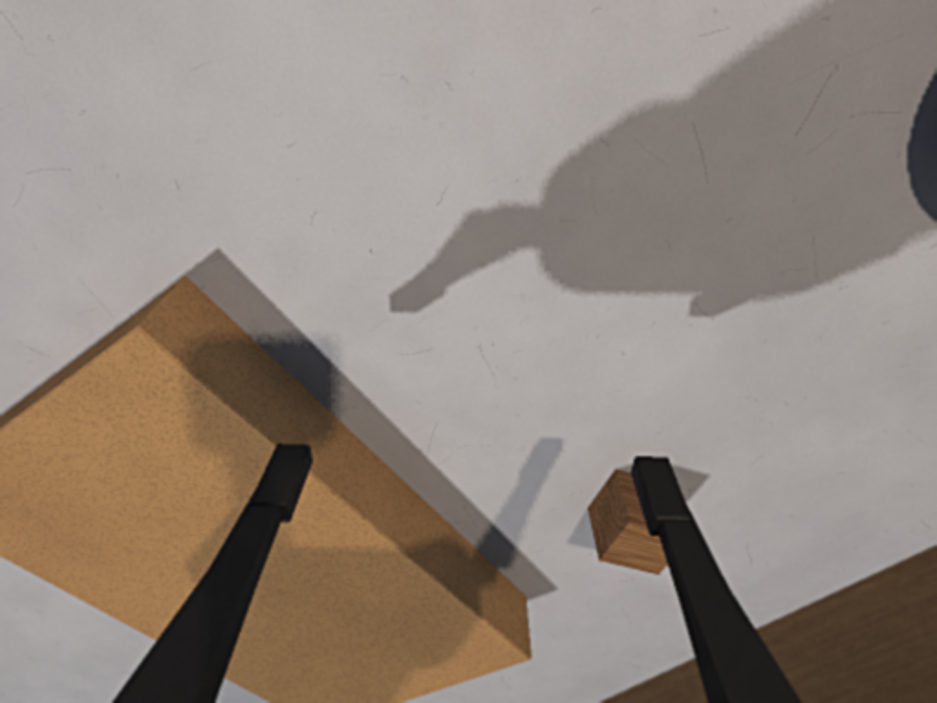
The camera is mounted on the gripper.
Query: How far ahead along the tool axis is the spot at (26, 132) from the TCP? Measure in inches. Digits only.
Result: 2.2
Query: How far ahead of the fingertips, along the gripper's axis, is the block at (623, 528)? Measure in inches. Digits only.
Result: 1.4
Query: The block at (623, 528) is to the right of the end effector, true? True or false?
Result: true
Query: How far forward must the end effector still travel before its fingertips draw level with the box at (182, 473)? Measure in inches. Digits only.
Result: 1.0
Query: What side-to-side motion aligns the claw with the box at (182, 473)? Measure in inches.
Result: left by 4.2
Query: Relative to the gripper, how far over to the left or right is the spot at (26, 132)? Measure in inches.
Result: left by 5.5
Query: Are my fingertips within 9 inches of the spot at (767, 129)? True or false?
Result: true
